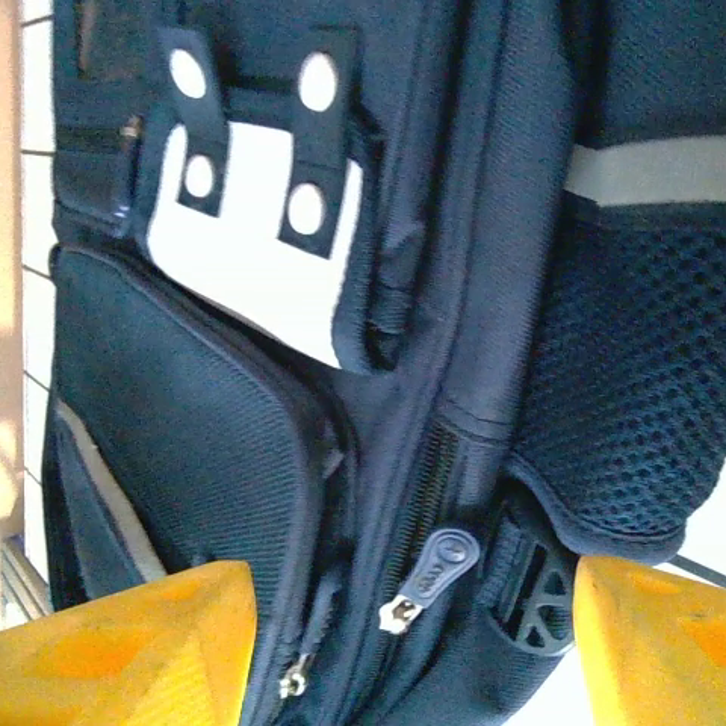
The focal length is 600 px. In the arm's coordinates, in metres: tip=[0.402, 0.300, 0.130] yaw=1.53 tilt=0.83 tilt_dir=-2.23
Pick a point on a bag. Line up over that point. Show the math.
Bag: pixel (427, 280)
Spot straight below the gripper: (565, 518)
Offset right in the picture ≈ -0.037 m
Offset up in the picture ≈ 0.056 m
Picture right, in the arm's axes = (cos(yaw), sin(yaw)) = (cos(1.53), sin(1.53)) = (0.041, 0.999)
Picture up, in the arm's axes = (-sin(yaw), cos(yaw)) = (-0.999, 0.041)
Move = offset right × picture right + offset up × picture up = -0.037 × (0.041, 0.999) + 0.056 × (-0.999, 0.041) = (-0.057, -0.035) m
Goal = tip + move = (0.402, 0.300) + (-0.057, -0.035) = (0.345, 0.265) m
Distance to move = √((-0.057)² + (-0.035)²) = 0.067 m
Lined up before the move (within 0.02 m)? 0.067 ≥ 0.02, so no
